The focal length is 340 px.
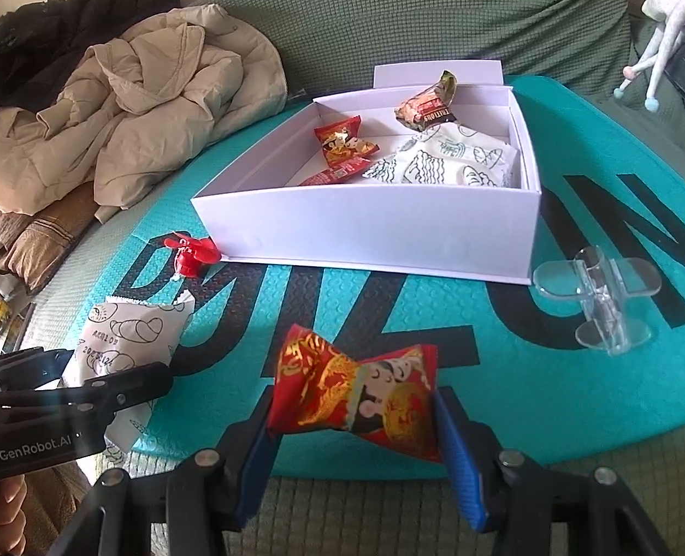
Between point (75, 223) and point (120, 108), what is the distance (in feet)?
0.756

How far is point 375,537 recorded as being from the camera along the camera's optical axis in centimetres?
10.2

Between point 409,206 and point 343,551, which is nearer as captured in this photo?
point 343,551

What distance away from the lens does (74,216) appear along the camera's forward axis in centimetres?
45.9

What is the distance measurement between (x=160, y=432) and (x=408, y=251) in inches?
6.96

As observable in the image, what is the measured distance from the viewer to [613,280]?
0.131 metres

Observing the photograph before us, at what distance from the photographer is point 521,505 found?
5.3 cm

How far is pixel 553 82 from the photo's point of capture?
0.414 meters

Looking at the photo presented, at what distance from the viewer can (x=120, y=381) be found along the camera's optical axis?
5.04 inches

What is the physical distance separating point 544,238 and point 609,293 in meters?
0.070

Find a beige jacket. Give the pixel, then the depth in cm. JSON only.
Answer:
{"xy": [142, 107], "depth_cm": 45.5}

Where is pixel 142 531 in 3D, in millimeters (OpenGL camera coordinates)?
(-51, -61, -54)

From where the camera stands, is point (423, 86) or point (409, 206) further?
point (423, 86)

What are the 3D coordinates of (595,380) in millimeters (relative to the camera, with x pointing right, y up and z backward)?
(115, -44, -115)

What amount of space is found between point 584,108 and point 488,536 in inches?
19.56

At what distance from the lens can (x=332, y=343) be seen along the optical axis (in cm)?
17.5

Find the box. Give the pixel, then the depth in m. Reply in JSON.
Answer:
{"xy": [371, 222], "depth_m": 0.180}

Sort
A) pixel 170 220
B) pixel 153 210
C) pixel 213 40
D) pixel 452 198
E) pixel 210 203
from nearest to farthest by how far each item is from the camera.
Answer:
pixel 452 198, pixel 210 203, pixel 170 220, pixel 153 210, pixel 213 40

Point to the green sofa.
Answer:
[415, 9]

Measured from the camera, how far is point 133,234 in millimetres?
360
